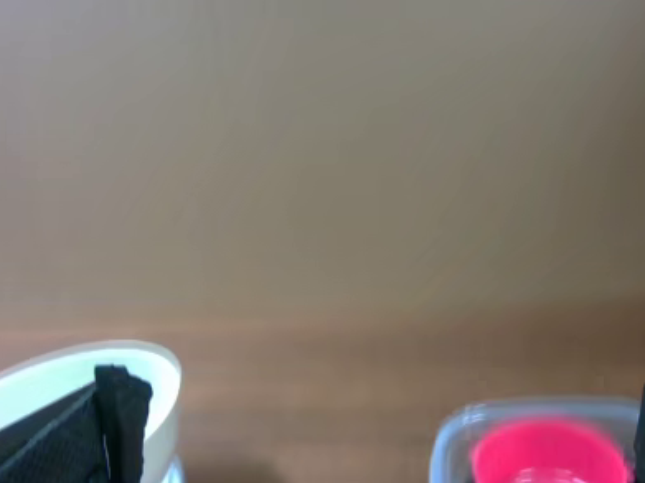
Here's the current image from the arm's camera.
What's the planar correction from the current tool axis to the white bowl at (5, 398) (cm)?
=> left 29.3 / down 22.4
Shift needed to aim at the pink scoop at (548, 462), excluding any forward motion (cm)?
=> right 10.1 / down 22.6
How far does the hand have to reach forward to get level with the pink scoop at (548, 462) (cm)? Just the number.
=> 17.8
